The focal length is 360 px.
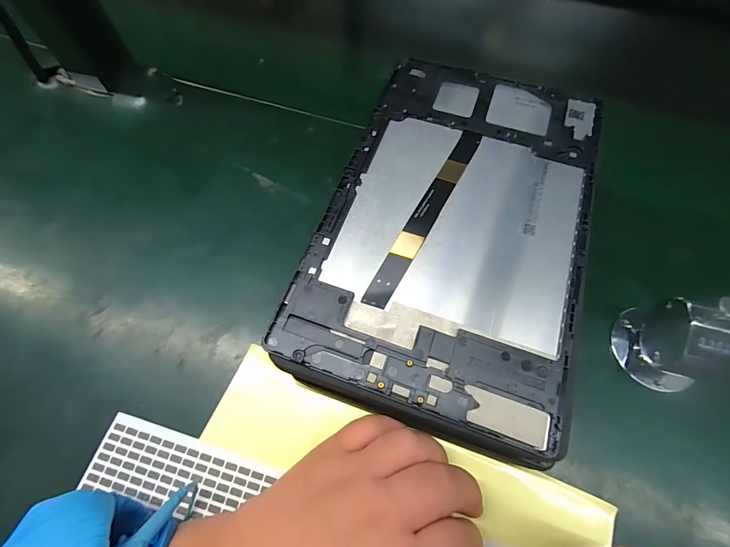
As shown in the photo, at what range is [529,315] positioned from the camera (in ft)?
0.645

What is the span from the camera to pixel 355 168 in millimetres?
233

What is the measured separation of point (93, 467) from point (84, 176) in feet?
0.702

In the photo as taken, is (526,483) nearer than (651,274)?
Yes

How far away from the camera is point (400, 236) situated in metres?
0.207

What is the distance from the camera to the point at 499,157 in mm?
236

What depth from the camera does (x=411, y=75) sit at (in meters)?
0.266

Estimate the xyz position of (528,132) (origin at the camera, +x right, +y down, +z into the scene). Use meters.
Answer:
(0.111, -0.096, 0.244)

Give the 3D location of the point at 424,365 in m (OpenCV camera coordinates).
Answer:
(0.030, 0.047, 0.181)

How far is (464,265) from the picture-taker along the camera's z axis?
207mm

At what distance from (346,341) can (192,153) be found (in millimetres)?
225

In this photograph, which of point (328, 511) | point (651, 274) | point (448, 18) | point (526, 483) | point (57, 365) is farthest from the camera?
point (448, 18)

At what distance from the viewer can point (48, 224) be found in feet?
0.905

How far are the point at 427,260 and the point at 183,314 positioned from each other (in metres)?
0.170

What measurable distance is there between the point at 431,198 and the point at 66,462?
10.62 inches

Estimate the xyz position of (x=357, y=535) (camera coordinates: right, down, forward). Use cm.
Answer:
(-0.3, 11.1, 15.2)

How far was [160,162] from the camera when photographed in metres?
0.298

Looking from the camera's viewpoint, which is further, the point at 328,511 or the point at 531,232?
the point at 531,232

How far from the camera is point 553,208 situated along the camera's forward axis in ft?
0.718

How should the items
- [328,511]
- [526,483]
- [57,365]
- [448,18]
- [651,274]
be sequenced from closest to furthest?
[328,511] → [526,483] → [57,365] → [651,274] → [448,18]

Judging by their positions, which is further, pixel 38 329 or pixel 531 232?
pixel 38 329

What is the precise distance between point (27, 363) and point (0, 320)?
0.041 meters
